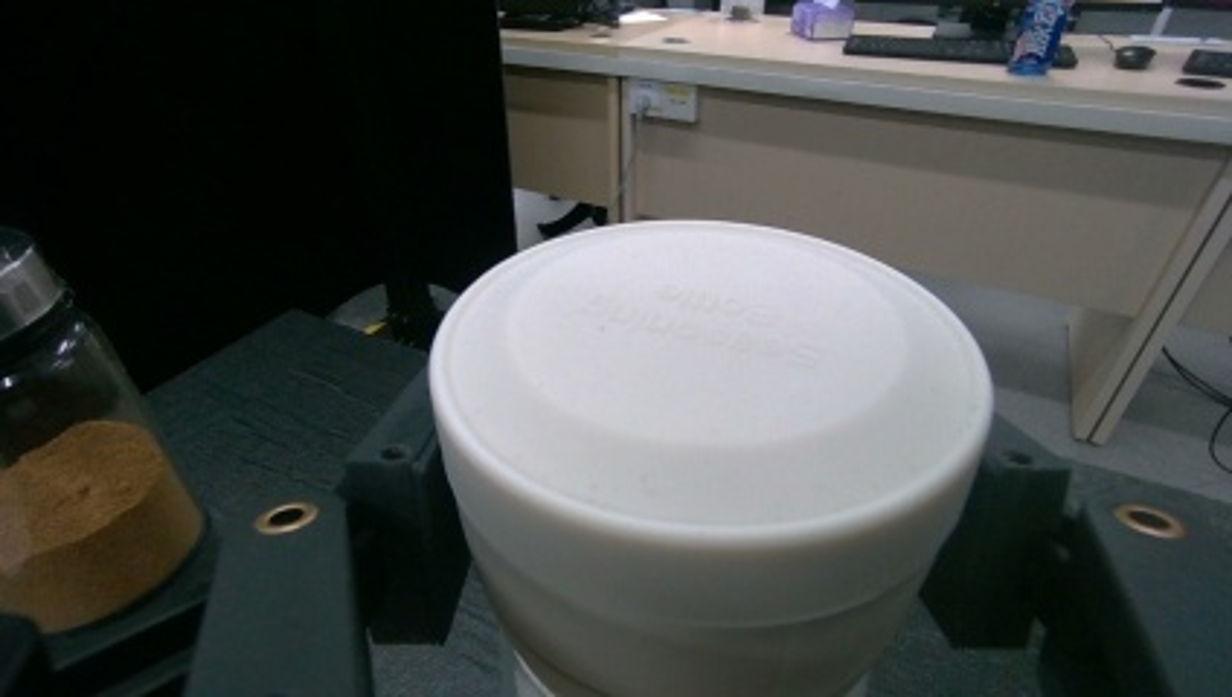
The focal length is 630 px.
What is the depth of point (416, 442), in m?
0.078
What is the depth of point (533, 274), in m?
0.086
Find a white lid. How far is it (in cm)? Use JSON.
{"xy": [713, 355], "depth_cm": 7.2}
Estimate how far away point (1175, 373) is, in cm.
200.3
